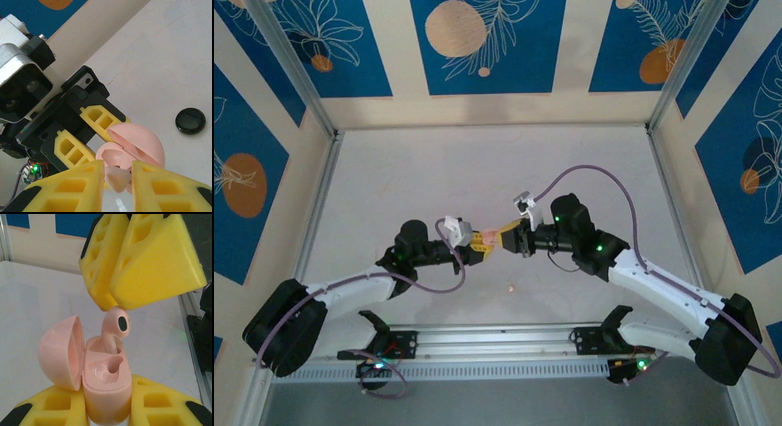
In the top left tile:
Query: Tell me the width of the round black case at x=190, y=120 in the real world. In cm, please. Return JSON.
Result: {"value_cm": 5}
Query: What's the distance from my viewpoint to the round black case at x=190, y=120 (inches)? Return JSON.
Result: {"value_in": 12}
